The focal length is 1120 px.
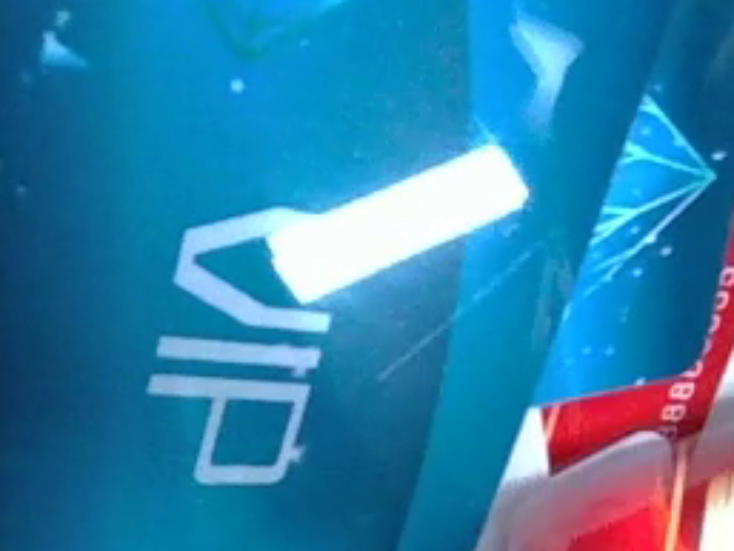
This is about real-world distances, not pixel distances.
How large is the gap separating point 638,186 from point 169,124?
0.119 ft

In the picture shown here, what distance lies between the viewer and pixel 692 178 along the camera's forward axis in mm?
86

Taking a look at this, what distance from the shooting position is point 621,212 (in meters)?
0.084

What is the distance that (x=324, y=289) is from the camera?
0.075 metres

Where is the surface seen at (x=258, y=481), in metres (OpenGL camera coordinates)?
(-0.008, -0.014, -0.078)

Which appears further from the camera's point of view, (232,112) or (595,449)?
(595,449)

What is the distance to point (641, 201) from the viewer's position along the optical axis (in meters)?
0.084

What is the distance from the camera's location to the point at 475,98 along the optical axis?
7.4cm

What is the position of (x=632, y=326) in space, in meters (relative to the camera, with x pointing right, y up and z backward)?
(0.022, -0.004, -0.089)

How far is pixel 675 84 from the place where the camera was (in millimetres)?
81

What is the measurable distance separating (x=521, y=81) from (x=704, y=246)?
25 mm

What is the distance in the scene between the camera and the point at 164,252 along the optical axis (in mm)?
69

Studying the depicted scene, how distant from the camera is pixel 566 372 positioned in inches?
3.47

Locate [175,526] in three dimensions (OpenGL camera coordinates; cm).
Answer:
(-1.3, -1.7, -7.7)

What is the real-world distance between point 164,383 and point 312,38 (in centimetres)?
2.3

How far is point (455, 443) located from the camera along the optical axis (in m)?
0.085

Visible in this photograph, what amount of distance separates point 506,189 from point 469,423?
0.062 ft

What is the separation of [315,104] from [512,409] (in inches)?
1.20

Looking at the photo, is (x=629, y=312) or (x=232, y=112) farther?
(x=629, y=312)

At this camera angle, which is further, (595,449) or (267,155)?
(595,449)
